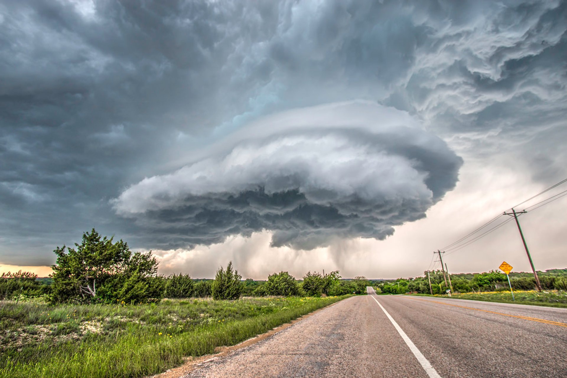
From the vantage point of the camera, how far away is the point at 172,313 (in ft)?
45.6

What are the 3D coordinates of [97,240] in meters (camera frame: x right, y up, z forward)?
(-13.53, -3.77, 18.53)

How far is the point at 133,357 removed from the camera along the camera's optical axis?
527 centimetres

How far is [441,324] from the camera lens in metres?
9.14

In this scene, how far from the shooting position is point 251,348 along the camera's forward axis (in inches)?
243

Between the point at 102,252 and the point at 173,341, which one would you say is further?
the point at 102,252

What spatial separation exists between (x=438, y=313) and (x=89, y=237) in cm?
2279

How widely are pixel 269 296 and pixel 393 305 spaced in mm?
33074

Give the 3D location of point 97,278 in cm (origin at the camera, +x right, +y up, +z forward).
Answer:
(-1271, -612, 1739)

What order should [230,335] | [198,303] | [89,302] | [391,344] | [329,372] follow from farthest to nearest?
[198,303]
[89,302]
[230,335]
[391,344]
[329,372]

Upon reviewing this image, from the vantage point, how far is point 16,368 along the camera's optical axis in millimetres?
5188

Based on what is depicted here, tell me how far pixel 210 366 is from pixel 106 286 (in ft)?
54.3

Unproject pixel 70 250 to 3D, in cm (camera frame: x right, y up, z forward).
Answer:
(-1445, -420, 1722)

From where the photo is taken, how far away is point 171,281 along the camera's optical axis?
58.0 m

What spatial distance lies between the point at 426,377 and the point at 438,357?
1.43 m

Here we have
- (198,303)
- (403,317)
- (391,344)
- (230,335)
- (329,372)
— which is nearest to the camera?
(329,372)

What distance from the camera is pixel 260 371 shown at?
4340 mm

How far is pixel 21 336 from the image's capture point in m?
7.79

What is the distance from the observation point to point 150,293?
19.5 meters

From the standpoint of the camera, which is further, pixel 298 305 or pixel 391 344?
pixel 298 305

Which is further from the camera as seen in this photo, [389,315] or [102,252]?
[102,252]

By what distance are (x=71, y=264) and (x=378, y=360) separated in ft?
63.8

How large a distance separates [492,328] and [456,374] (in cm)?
552
